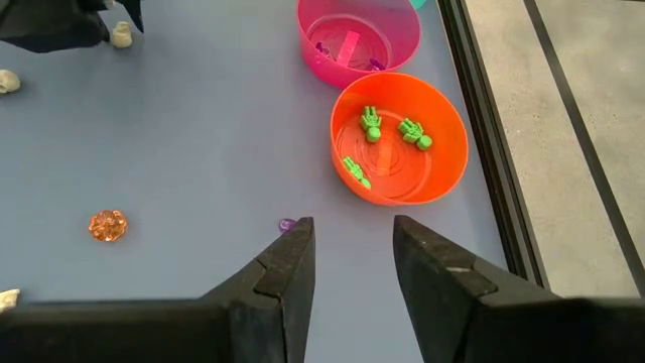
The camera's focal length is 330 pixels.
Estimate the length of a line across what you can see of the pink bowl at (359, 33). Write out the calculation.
Physical size ≈ 11.1 cm
Edge pixels: (300, 43), (418, 43)
Apparent size = 418 - 300 = 118 px
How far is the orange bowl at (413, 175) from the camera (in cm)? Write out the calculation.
Physical size ≈ 11.5 cm
Edge pixels: (331, 139), (467, 139)
Apparent size = 467 - 331 = 136 px
Distance = focal length × physical size / apparent size = 330 × 11.5 / 136 = 27.9 cm
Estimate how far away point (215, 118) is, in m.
0.288
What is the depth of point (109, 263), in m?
0.236
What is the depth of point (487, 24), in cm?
156.1
